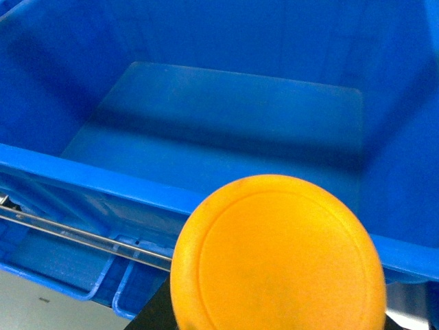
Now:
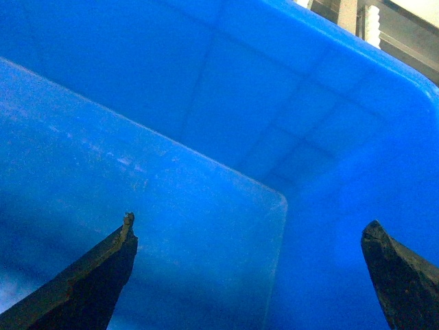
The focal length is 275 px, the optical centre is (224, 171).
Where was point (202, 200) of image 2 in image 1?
[302, 103]
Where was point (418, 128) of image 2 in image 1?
out of view
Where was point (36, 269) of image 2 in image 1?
[225, 146]
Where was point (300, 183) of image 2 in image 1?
[363, 72]
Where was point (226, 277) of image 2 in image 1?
[329, 137]
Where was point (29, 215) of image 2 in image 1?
[214, 126]
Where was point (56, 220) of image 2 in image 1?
[227, 126]
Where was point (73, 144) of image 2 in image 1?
[222, 92]
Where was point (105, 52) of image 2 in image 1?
[231, 34]
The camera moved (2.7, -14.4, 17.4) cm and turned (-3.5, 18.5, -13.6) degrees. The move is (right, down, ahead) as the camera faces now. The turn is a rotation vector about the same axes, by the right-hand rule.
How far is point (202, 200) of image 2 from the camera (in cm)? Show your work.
Match in image 1: (302, 103)
Lens distortion: small
Corrected for the turn = (302, 103) rotated by (3.5, -18.5, 13.6) degrees = (228, 98)
Shift in y = 98 - 200 = -102 px
Pixels from centre = 98 - 171 = -73 px
Depth = (focal length * move down - pixels from centre * move ahead) / shift = (275 * (-14.4) - (-73) * 17.4) / (-102) = (-3960 - (-1270.2)) / (-102) = -2689.8 / (-102) = 26.4 cm
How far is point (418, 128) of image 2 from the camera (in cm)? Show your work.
Match in image 1: out of view, so can't triangulate
Depth by eye ≈ 16.2 cm
